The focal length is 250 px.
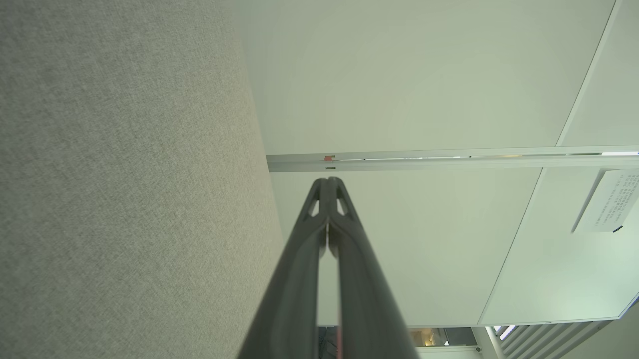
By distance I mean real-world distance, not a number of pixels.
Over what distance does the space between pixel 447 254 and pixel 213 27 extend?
1.123 meters

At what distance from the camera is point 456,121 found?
2.415 feet

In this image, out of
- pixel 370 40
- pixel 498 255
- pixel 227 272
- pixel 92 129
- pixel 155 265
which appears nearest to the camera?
pixel 92 129

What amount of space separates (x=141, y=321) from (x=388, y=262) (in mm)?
1036

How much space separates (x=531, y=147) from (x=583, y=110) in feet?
0.545

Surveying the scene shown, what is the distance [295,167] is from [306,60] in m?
0.355

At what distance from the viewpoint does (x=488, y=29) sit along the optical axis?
602mm

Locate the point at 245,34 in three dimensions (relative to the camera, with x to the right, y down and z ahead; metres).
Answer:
(-0.199, -0.375, 0.651)

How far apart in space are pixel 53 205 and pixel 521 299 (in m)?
1.566

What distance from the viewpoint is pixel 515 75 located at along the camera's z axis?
0.651 metres

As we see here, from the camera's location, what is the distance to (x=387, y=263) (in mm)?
1079

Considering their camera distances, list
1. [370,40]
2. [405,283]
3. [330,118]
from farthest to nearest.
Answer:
1. [405,283]
2. [330,118]
3. [370,40]

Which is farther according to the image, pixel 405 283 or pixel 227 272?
pixel 405 283

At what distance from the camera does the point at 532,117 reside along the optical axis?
2.312ft

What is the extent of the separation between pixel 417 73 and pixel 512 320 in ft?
4.343

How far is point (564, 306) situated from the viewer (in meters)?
1.088

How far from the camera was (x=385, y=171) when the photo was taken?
84.6 cm

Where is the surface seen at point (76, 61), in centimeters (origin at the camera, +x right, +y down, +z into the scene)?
(-14.3, -6.6, 13.5)

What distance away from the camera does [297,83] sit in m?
0.711

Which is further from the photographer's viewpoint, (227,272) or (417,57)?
(417,57)

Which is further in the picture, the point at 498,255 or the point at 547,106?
the point at 498,255

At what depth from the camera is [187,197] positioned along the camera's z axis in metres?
0.234

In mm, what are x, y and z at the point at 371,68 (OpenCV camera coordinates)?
(145, -291, 676)
